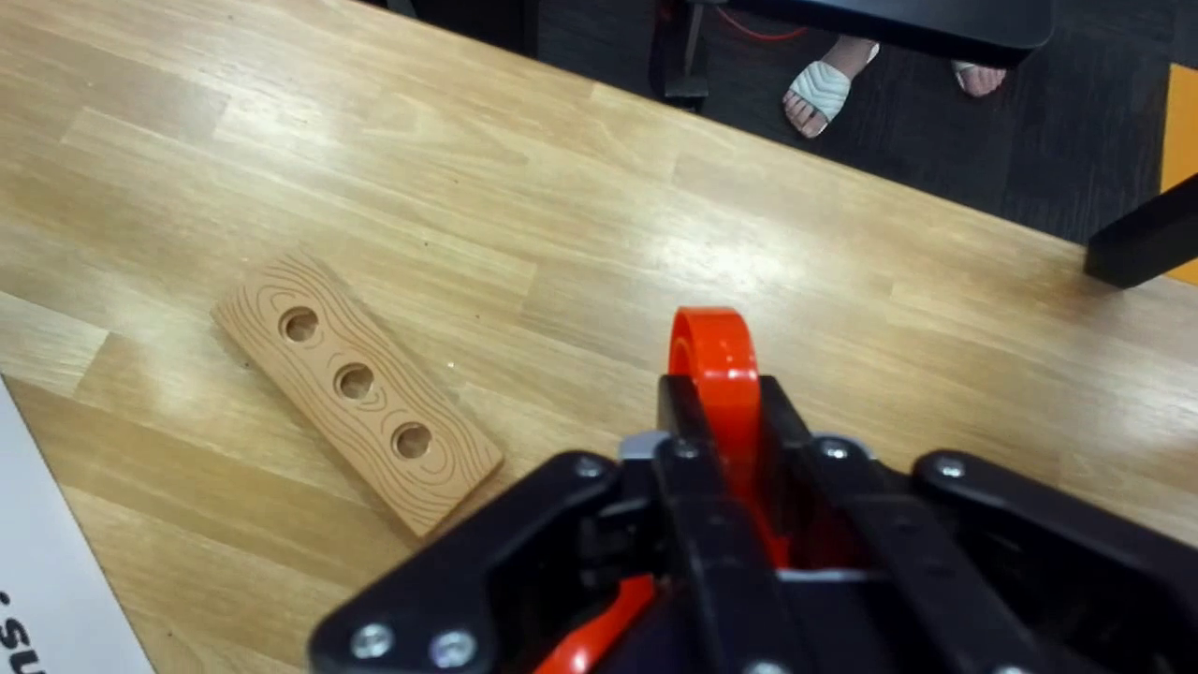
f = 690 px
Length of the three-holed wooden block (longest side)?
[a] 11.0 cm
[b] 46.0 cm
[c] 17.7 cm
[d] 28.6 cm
a
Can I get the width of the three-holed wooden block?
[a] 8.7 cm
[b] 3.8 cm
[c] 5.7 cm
b
